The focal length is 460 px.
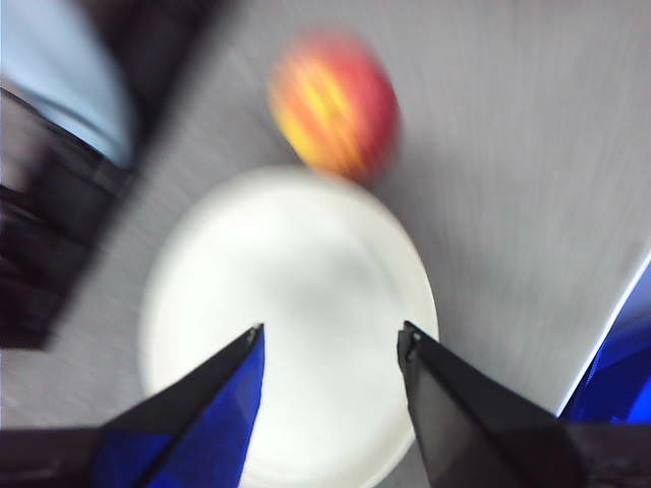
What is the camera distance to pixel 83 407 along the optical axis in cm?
36.9

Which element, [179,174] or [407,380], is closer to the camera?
[407,380]

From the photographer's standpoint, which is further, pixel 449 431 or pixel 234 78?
pixel 234 78

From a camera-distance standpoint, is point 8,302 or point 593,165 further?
point 8,302

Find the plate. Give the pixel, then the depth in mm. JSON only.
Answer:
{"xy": [290, 306], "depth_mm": 315}

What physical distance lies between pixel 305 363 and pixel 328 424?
0.131ft

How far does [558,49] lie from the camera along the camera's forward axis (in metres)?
0.282

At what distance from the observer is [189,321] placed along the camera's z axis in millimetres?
334

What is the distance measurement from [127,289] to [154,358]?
0.082 metres

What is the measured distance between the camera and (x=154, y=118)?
1.230 feet

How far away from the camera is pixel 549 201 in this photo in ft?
0.885

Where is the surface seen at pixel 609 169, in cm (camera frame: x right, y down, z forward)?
(15.6, -4.3, 26.1)

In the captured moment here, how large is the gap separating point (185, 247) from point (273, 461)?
6.34 inches

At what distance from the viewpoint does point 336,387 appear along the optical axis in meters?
0.292

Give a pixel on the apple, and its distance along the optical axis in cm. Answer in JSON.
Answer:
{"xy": [335, 102], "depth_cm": 25.7}

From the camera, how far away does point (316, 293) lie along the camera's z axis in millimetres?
310

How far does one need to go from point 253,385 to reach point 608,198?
23.3 cm

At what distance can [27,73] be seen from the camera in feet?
1.262

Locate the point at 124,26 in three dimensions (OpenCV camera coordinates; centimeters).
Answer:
(-16.9, -17.7, 37.7)
